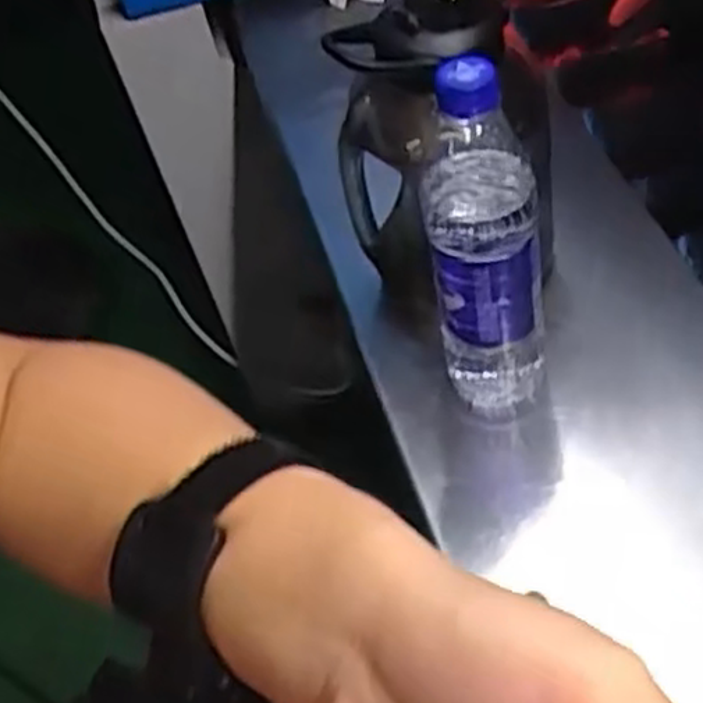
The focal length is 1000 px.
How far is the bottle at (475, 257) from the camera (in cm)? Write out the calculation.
Edges: (457, 56), (508, 417)
Physical size ≈ 21.0 cm
Size in pixels = √((508 − 457)² + (417 − 56)²) = 365 px
Depth = focal length × physical size ÷ size in pixels = 1000 × 21.0 ÷ 365 = 57.5 cm
